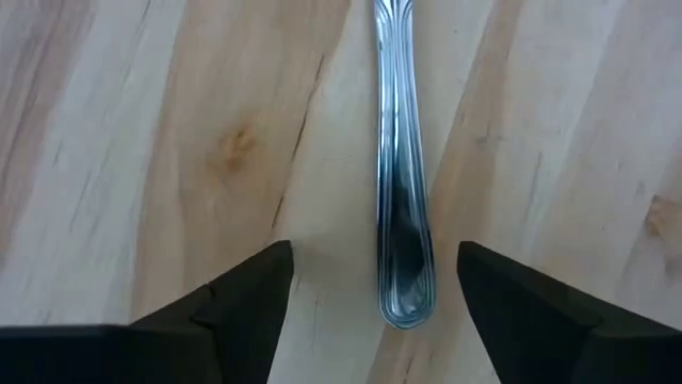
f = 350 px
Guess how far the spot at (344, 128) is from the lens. Approx. 90 mm.
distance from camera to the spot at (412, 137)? Approx. 92 mm.
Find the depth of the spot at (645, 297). Approx. 114 mm.
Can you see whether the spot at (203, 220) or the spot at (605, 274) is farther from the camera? The spot at (605, 274).
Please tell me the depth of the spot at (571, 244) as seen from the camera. Approx. 105 mm.
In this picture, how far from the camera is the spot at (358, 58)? Approx. 87 mm.
